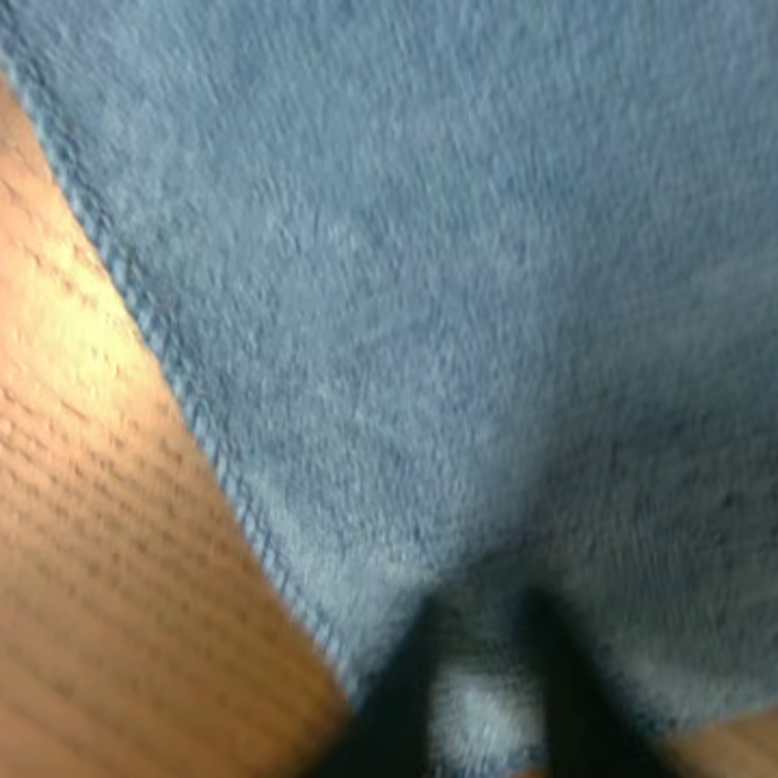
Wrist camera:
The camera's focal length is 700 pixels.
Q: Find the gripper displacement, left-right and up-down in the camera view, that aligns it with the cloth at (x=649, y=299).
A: Move 2.0 cm right and 4.6 cm up to align with the cloth.
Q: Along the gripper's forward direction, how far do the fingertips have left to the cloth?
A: 0.7 cm more.
